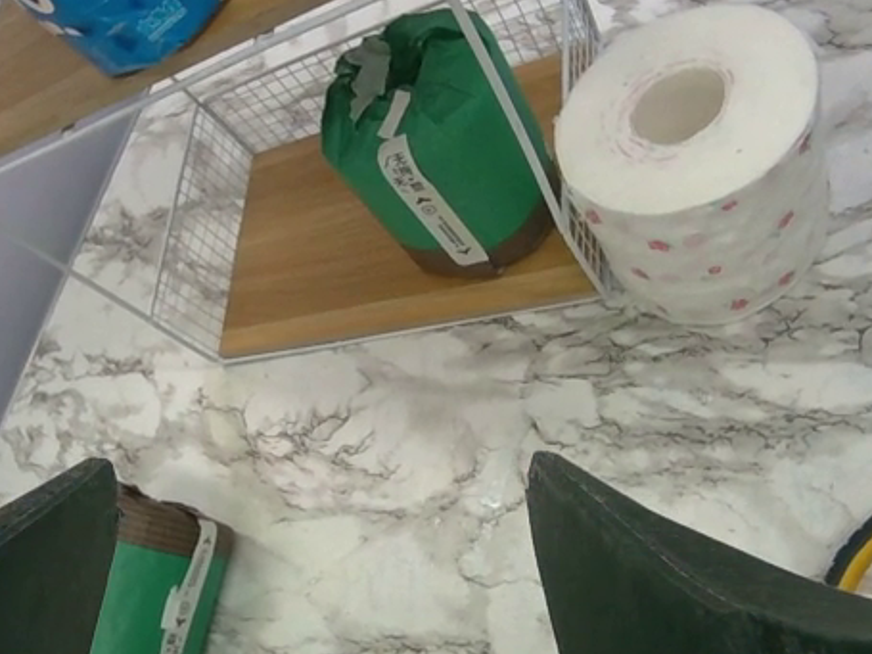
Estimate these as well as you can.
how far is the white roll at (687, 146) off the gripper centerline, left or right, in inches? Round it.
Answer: right: 6 inches
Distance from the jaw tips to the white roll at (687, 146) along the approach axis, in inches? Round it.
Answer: 8 inches
